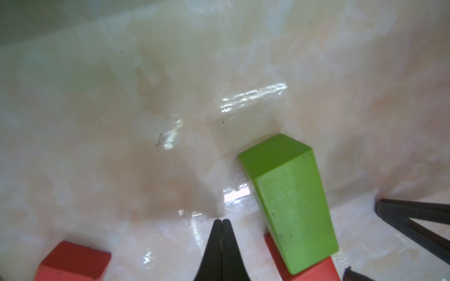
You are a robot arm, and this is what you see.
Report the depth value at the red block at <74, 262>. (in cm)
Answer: 8.7 cm
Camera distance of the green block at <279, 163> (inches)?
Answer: 2.8 in
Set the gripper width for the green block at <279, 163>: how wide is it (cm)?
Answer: 3.1 cm
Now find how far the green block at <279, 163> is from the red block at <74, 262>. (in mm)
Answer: 122 mm
